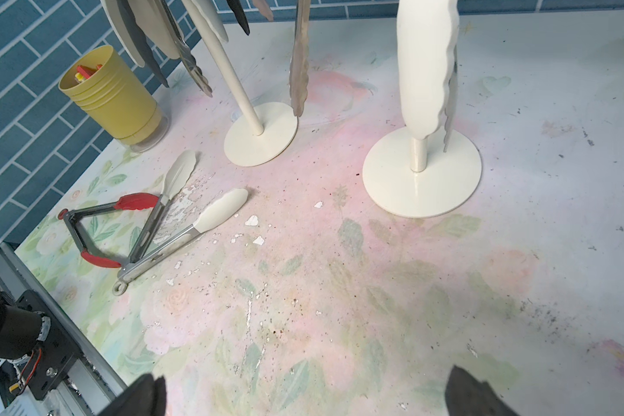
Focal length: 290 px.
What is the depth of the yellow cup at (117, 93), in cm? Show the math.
Real span ~ 10.7 cm
Endpoints: (93, 118), (136, 76)
Apparent span = sqrt((136 - 93)**2 + (118 - 76)**2) = 60 px
Distance from the camera = focal length * real span / apparent span = 290 * 10.7 / 60 = 51.7 cm
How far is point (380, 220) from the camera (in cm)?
36.0
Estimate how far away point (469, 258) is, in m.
0.31
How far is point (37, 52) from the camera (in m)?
0.59
